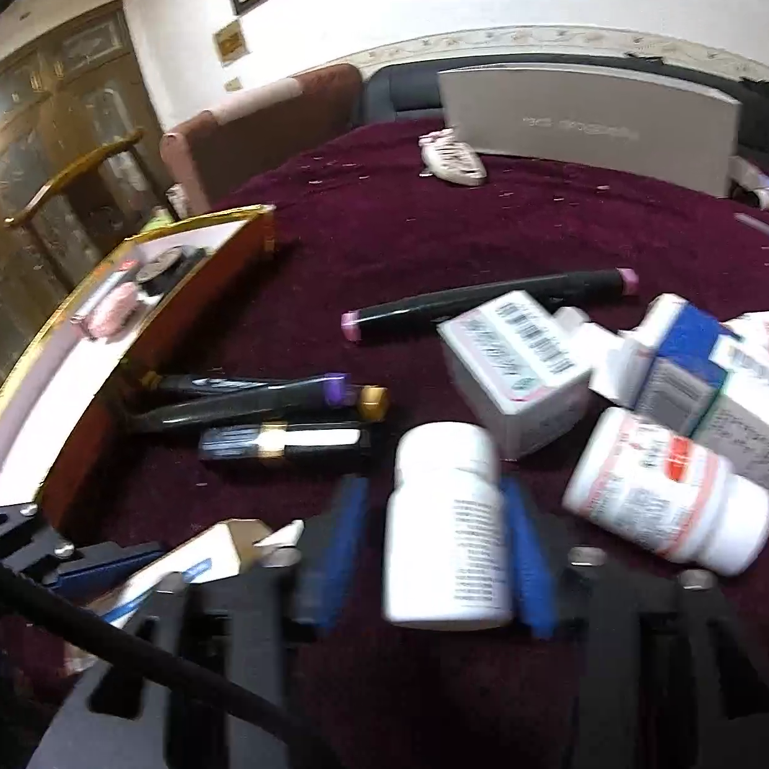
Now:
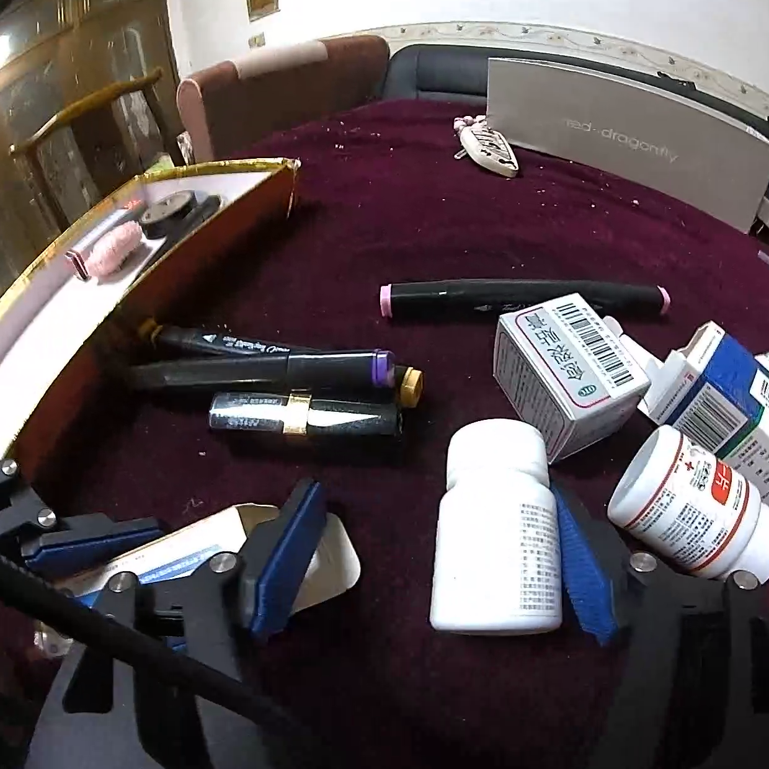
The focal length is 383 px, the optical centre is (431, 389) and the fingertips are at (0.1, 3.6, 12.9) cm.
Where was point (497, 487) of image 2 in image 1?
[438, 487]
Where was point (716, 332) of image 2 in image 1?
[675, 303]
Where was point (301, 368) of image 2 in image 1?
[273, 398]
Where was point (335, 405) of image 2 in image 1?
[309, 427]
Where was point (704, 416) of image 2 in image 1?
[665, 392]
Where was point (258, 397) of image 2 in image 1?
[240, 429]
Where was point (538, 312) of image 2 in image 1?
[475, 315]
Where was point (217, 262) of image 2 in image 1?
[212, 306]
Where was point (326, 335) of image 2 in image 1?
[312, 364]
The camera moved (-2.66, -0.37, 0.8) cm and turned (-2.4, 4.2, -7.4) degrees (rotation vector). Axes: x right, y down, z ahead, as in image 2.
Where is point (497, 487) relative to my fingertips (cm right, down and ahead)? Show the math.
Match in image 1: (438, 487)
Lens distortion: small
Without the rotation = (438, 487) rotated by (2.4, -4.2, 7.4) degrees = (398, 469)
Disparity in x = 398 − 497 = -99 px
Pixels from centre = 398 − 431 = -33 px
Depth = (focal length × move right − pixels from centre × move ahead) / disparity = (383 × (-2.66) − (-33) × 0.8) / (-99) = (-1018.78 − (-26.4)) / (-99) = -992.38 / (-99) = 10.0 cm
Right of the camera ≈ 1.8 cm
Down from the camera ≈ 2.7 cm
From the fingertips = (right, down, depth) − fingertips = (1.8, 2.7, 10.0) − (0.1, 3.6, 12.9) = (1.7, -0.9, -2.9) cm
Between the fingers? maybe
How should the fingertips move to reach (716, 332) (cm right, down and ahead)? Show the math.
Match in image 1: (675, 303)
Lens distortion: too large to triangulate
Depth ≈ 11.9 cm
Right of the camera ≈ 11.3 cm
Down from the camera ≈ -2.3 cm
From the fingertips = (right, down, depth) − fingertips = (11.3, -2.3, 11.9) − (0.1, 3.6, 12.9) = (11.2, -5.9, -1.0) cm
Between the fingers? no
